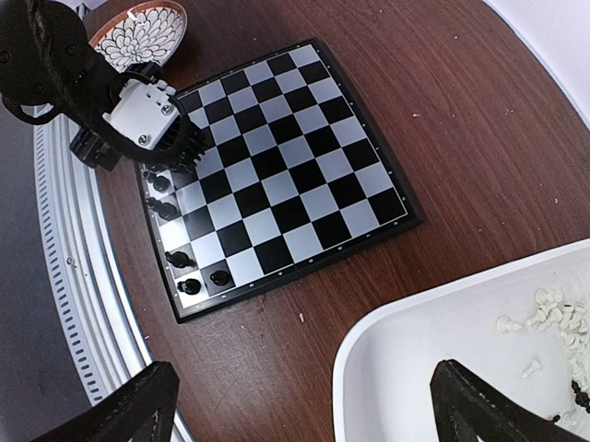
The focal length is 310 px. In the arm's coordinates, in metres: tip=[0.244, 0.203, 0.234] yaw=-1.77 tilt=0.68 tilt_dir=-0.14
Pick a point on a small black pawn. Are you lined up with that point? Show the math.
Small black pawn: pixel (179, 260)
Where the gripper would land if it went straight down: (316, 328)
Gap right in the picture ≈ -0.140 m
Gap up in the picture ≈ 0.069 m
Picture right, in the arm's axes = (cos(yaw), sin(yaw)) = (cos(-1.77), sin(-1.77)) = (-0.198, -0.980)
Picture up, in the arm's axes = (-sin(yaw), cos(yaw)) = (0.980, -0.198)
Move = gap right × picture right + gap up × picture up = -0.140 × (-0.198, -0.980) + 0.069 × (0.980, -0.198) = (0.095, 0.124) m
Goal = tip + move = (0.244, 0.203) + (0.095, 0.124) = (0.339, 0.327) m
Length of the move = √(0.095² + 0.124²) = 0.156 m
Lined up (within 0.02 m)? 0.156 ≥ 0.02, so no
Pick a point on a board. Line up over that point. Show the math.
Board: pixel (298, 188)
Where the gripper would land if it went straight down: (316, 328)
Gap right in the picture ≈ -0.015 m
Gap up in the picture ≈ 0.144 m
Picture right, in the arm's axes = (cos(yaw), sin(yaw)) = (cos(-1.77), sin(-1.77)) = (-0.198, -0.980)
Picture up, in the arm's axes = (-sin(yaw), cos(yaw)) = (0.980, -0.198)
Move = gap right × picture right + gap up × picture up = -0.015 × (-0.198, -0.980) + 0.144 × (0.980, -0.198) = (0.144, -0.014) m
Goal = tip + move = (0.244, 0.203) + (0.144, -0.014) = (0.388, 0.189) m
Length of the move = √(0.144² + (-0.014)²) = 0.145 m
Lined up before the move (within 0.02 m)? 0.145 ≥ 0.02, so no
